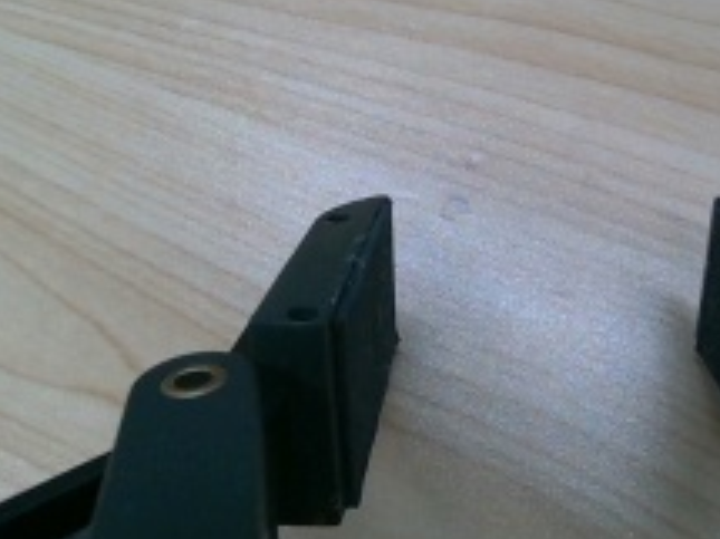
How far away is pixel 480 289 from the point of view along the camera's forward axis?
11.8cm

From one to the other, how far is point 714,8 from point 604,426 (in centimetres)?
8.9

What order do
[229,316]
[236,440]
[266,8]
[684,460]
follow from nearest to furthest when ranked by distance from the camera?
1. [236,440]
2. [684,460]
3. [229,316]
4. [266,8]

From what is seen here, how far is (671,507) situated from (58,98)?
0.423 ft

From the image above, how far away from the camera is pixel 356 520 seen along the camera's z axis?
10.6cm

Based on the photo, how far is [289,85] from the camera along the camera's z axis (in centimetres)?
14.1

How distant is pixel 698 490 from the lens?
0.099m

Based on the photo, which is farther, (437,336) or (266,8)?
(266,8)

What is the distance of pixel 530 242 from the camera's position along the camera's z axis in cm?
12.0

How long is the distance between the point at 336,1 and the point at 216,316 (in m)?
0.069

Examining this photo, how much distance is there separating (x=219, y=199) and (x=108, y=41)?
0.045m

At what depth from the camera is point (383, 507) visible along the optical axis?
106 millimetres

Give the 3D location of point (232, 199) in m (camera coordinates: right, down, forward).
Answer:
(-0.021, -0.012, 0.132)

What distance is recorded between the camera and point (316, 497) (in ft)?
0.250

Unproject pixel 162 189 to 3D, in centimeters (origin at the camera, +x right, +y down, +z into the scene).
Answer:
(-3.4, -1.4, 13.5)

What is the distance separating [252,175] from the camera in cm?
13.3

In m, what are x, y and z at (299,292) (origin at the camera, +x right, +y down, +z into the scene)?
(-0.006, 0.002, 0.077)

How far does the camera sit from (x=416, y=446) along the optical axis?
109 millimetres

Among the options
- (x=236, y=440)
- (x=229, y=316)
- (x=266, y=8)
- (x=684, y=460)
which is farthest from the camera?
(x=266, y=8)

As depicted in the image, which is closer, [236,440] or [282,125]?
[236,440]

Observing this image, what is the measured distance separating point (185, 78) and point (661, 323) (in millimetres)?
99

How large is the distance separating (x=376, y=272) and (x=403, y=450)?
34mm
